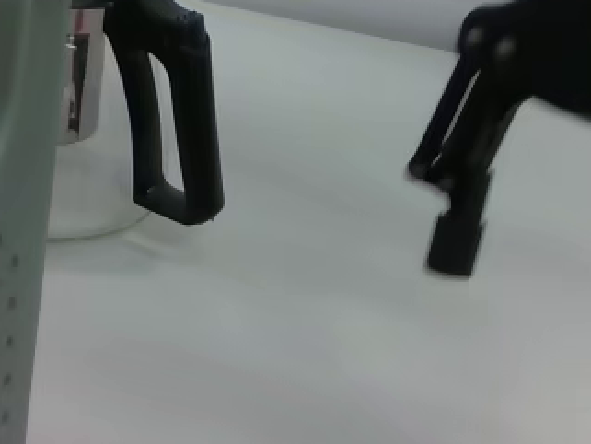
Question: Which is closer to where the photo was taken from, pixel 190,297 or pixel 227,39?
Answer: pixel 190,297

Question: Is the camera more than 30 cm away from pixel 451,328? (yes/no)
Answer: yes

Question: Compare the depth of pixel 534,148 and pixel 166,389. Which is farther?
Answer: pixel 534,148

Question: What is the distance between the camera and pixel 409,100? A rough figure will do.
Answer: approximately 72 cm

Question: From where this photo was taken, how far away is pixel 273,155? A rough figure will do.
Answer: approximately 61 cm

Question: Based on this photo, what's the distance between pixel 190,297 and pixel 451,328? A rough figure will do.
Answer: approximately 11 cm

